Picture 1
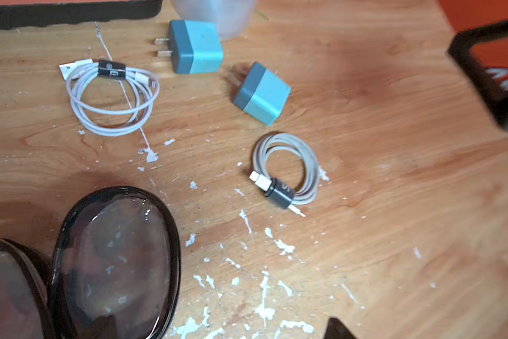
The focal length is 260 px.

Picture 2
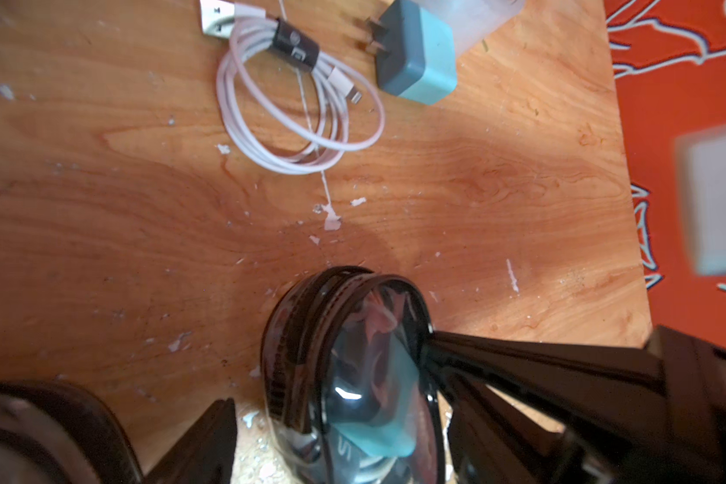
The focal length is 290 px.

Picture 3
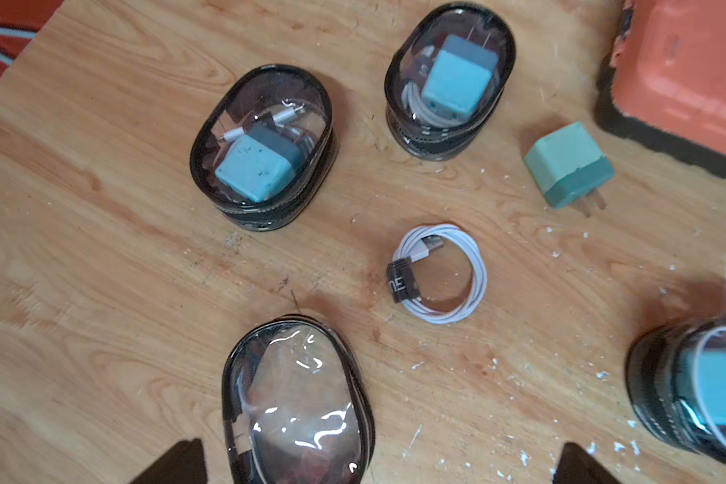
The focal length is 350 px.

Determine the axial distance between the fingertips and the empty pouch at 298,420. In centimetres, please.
About 9.3 cm, forward only.

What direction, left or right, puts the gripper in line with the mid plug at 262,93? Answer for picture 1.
The mid plug at 262,93? right.

